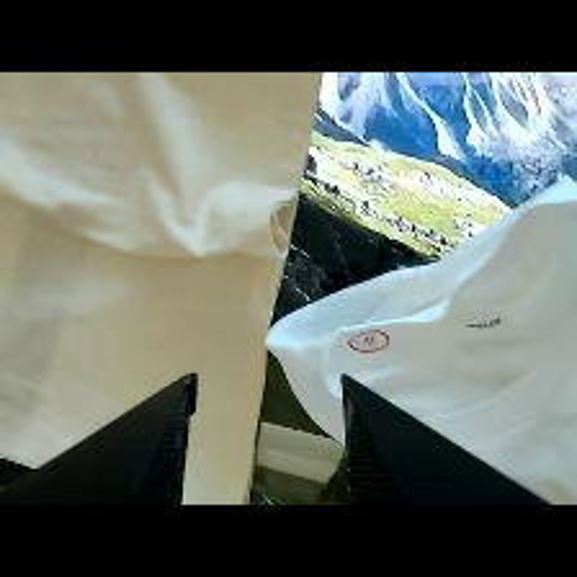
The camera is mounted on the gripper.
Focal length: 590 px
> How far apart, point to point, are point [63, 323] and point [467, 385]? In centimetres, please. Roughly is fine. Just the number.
28
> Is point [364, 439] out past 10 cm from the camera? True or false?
True
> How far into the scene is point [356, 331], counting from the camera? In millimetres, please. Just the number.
354
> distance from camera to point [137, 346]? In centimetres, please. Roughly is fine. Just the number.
43
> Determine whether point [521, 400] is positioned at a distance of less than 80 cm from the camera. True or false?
True
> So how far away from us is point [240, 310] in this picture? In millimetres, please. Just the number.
417
